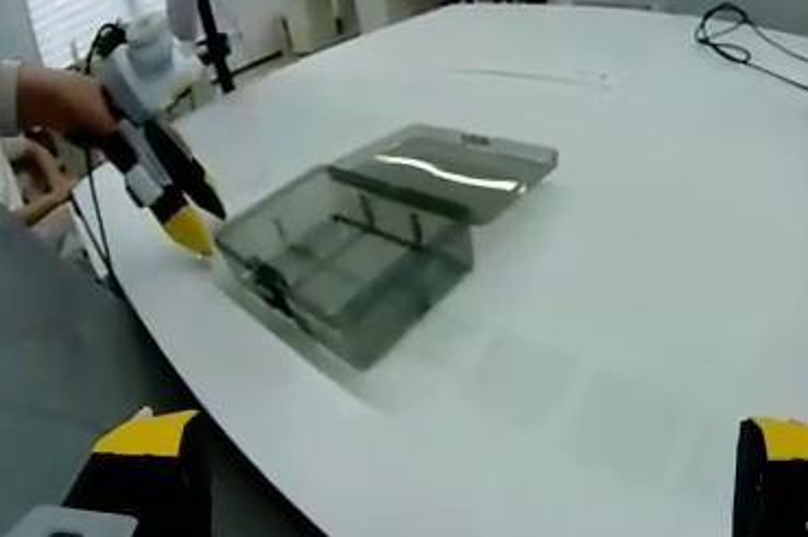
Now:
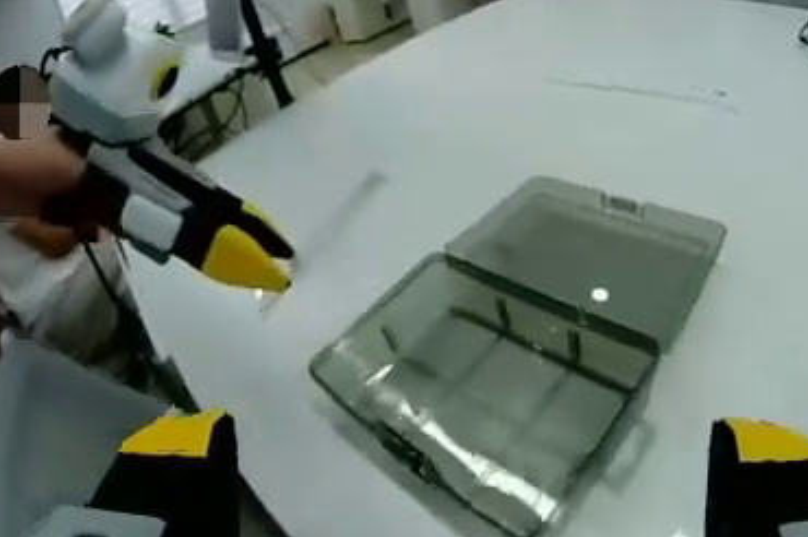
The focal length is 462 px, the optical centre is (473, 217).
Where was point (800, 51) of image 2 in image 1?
[696, 50]
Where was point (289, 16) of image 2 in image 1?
[244, 22]
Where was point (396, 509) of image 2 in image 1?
[263, 346]
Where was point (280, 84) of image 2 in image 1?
[226, 75]
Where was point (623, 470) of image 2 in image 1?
[444, 316]
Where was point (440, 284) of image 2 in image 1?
[324, 193]
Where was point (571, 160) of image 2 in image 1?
[453, 122]
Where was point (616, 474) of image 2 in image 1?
[438, 319]
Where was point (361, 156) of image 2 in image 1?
[286, 124]
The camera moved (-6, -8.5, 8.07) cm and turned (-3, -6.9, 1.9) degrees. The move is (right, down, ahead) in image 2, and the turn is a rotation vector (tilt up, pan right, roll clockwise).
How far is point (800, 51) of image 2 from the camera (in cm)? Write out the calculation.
Match in image 1: (696, 50)
Lens distortion: too large to triangulate
Estimated depth ≈ 58.1 cm
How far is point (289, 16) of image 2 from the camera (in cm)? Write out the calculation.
Match in image 1: (244, 22)
Lens distortion: too large to triangulate
Estimated depth ≈ 445.8 cm
